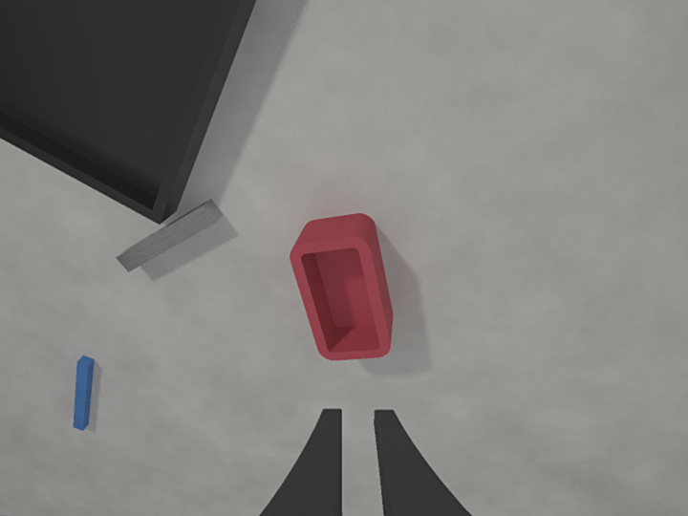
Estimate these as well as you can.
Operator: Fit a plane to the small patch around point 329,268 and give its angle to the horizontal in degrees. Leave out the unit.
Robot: 0
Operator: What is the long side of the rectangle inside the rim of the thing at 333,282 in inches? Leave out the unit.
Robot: 3.0
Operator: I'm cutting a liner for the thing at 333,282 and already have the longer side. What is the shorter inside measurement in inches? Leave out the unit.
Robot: 1.4
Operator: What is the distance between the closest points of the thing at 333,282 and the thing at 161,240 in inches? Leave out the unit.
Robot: 2.2
